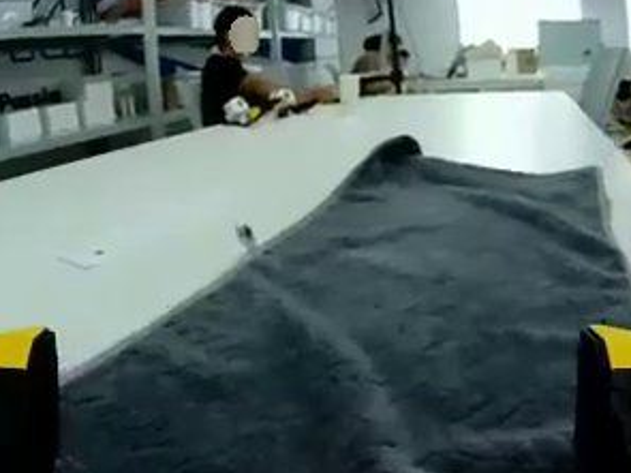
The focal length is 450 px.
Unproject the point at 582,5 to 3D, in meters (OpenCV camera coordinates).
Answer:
(3.513, -2.773, 4.538)

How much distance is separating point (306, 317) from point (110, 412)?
0.463ft

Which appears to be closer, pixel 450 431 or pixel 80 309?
pixel 450 431

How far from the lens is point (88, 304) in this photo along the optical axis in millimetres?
347

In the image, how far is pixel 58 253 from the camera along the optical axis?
453 millimetres

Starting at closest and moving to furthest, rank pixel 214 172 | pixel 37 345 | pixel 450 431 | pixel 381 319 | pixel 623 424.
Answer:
pixel 623 424 < pixel 37 345 < pixel 450 431 < pixel 381 319 < pixel 214 172

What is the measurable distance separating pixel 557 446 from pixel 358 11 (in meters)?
6.246

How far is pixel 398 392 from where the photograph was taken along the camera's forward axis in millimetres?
224

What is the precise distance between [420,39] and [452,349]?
20.392 feet

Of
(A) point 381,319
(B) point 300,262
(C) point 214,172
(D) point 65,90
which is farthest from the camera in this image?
(D) point 65,90

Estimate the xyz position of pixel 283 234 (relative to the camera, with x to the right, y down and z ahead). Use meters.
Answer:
(-0.032, -0.002, 0.458)

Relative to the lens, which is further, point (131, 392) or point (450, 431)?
point (131, 392)

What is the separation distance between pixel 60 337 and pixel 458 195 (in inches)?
17.05

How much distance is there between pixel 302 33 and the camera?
13.437 feet

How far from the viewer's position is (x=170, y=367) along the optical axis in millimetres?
257

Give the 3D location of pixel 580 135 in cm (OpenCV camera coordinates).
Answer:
(56.7, -18.7, 83.1)

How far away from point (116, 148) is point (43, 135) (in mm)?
840

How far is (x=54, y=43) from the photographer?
2.368 m

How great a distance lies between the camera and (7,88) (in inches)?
84.38

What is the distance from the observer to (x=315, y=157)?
860 mm

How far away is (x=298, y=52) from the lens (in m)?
4.984

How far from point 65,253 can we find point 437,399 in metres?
0.419

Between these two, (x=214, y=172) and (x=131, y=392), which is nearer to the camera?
(x=131, y=392)
